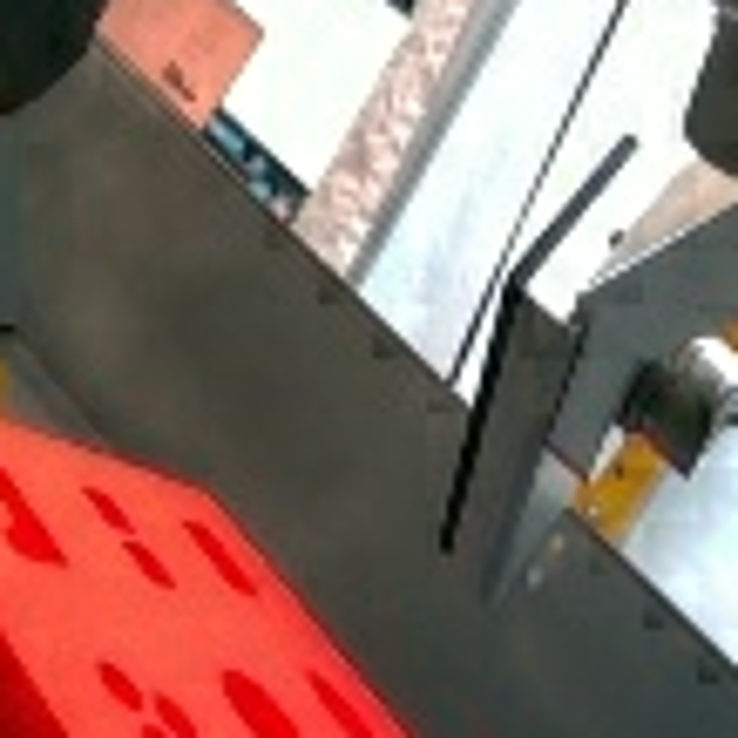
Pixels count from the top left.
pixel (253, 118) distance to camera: 2.622 meters.
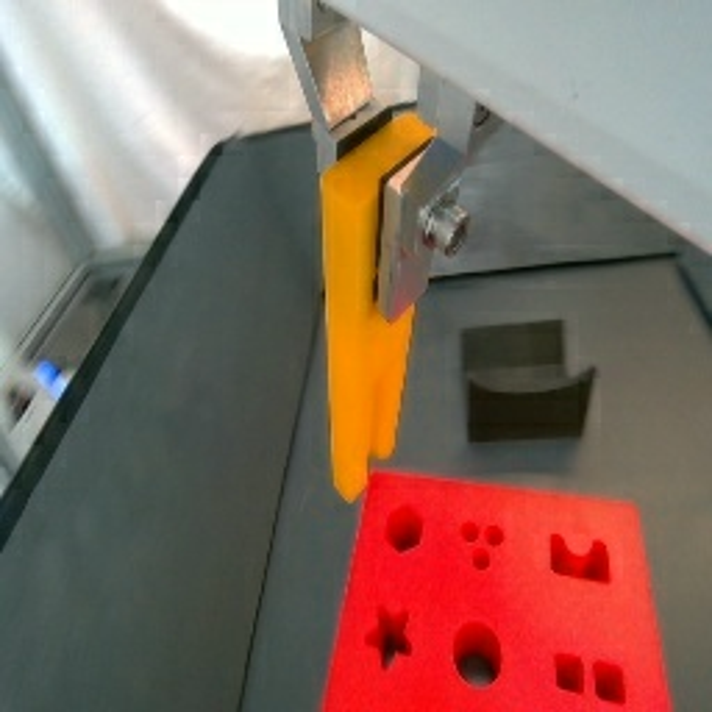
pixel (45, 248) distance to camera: 0.903 meters.
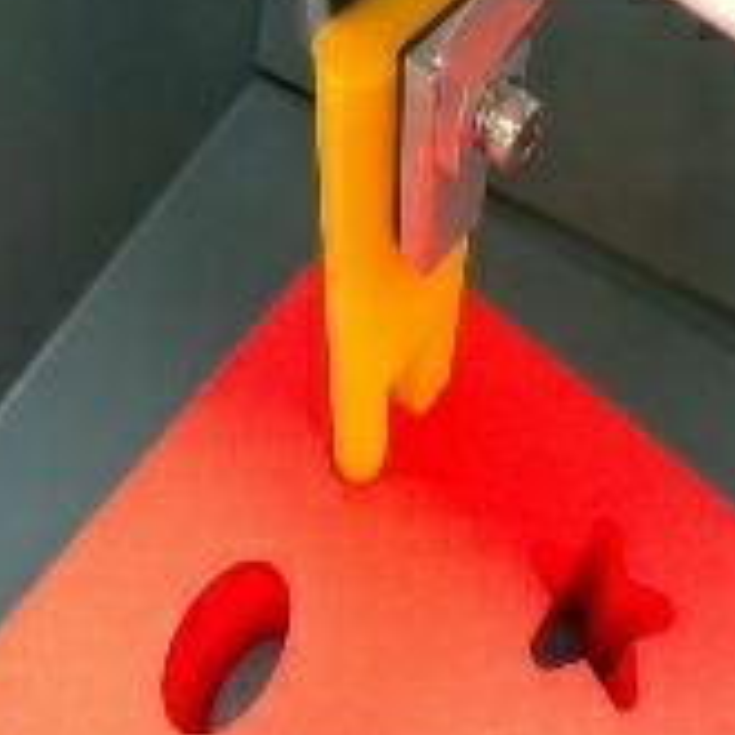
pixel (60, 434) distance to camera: 0.263 meters.
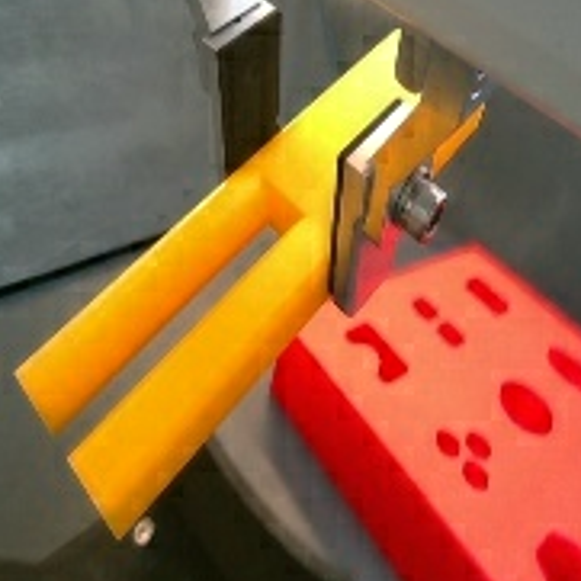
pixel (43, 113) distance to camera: 0.393 meters.
